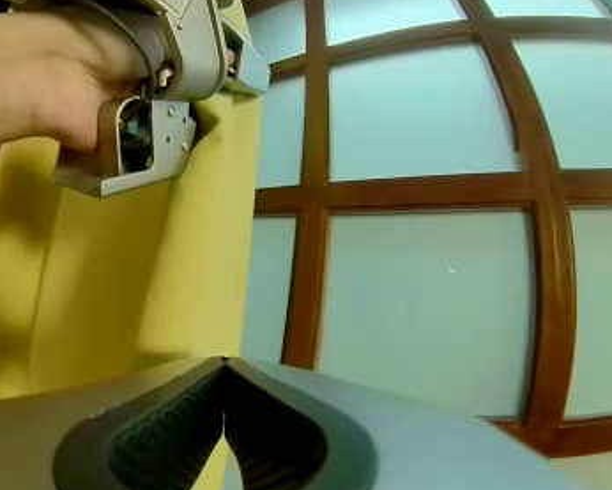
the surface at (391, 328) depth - 12in
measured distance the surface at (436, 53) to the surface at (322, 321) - 16in
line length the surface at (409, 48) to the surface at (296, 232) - 13in
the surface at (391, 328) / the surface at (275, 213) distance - 8in
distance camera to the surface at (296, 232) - 14in
